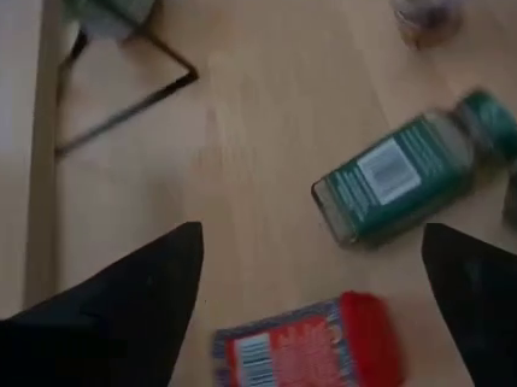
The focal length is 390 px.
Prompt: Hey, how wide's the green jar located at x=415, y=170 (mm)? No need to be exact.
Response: 46 mm

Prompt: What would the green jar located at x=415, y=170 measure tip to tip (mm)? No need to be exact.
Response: 104 mm

